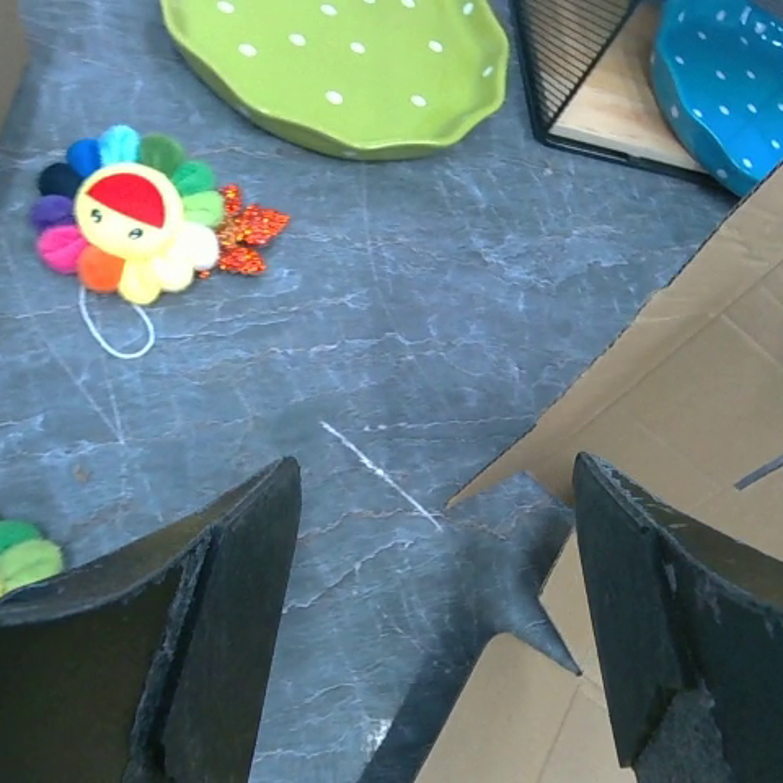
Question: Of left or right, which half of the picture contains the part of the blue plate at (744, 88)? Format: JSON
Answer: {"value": "right"}

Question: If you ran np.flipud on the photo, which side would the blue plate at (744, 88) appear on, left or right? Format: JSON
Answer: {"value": "right"}

